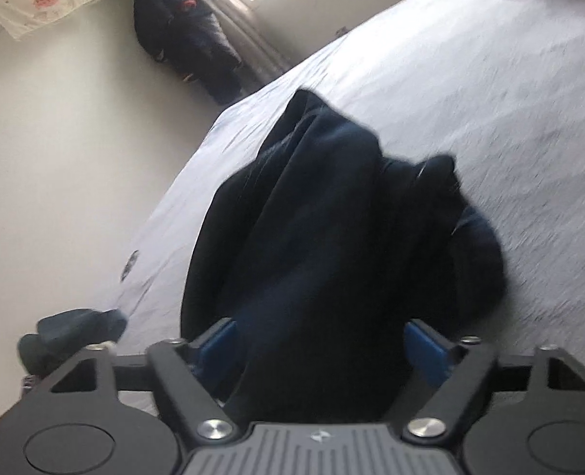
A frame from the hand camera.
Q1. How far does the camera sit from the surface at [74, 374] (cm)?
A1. The camera depth at the surface at [74, 374] is 7.6 cm.

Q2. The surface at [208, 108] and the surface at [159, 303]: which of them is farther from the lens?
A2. In terms of distance to the camera, between the surface at [208, 108] and the surface at [159, 303] the larger belongs to the surface at [208, 108].

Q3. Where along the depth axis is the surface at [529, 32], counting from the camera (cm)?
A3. Along the camera's viewing axis, the surface at [529, 32] is 38.4 cm out.

